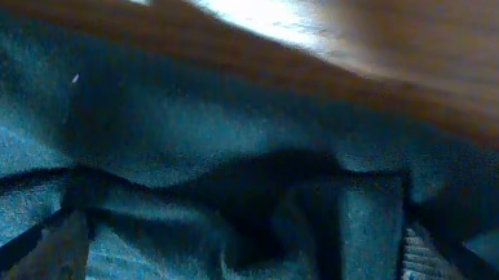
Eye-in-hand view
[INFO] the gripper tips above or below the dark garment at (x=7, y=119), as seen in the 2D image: below
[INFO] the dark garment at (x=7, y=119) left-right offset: left: 47 mm
